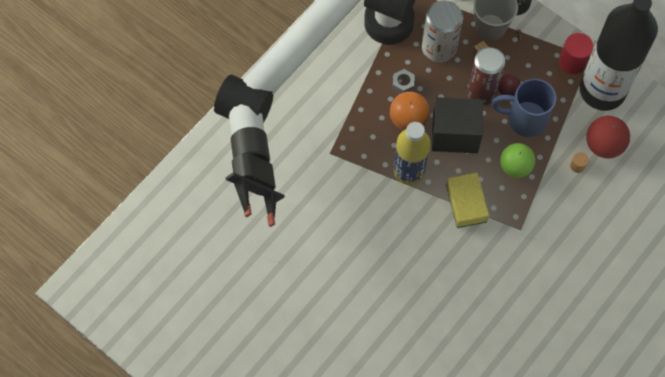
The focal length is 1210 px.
The bottle at <619, 55> is how far from the ball at <509, 84> (cm)? Number only.

23

Estimate the distance from the camera to the nut at <405, 76>. [cm] Number only.

224

Less than 90 centimeters between the lens and the ball at <509, 84>? (yes/no)

No.

Could you estimate how far the cylinder at <579, 162> is from the camera (cm)? Number only.

215

Estimate how far from the lens the bottle at <619, 55> is. [cm] Number only.

204

Which is closer: the point at <648, 69>, the point at <167, 288>?

point at <167, 288>

need distance the cylinder at <579, 162> to the nut at <405, 76>
[cm] Number only.

36

